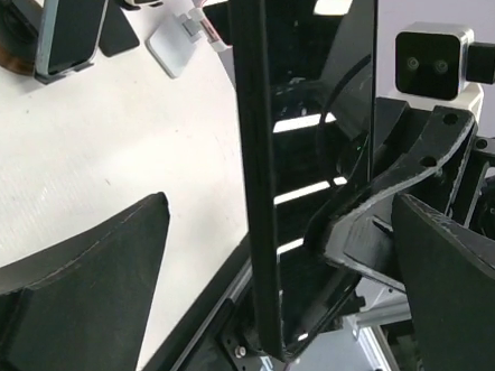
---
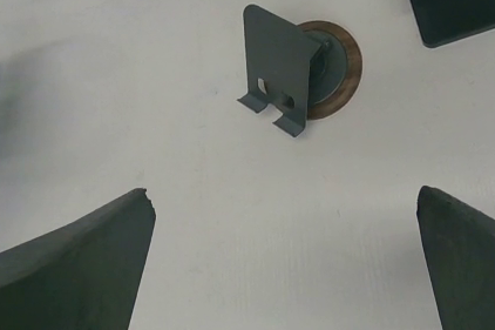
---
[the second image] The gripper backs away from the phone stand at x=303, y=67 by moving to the left.
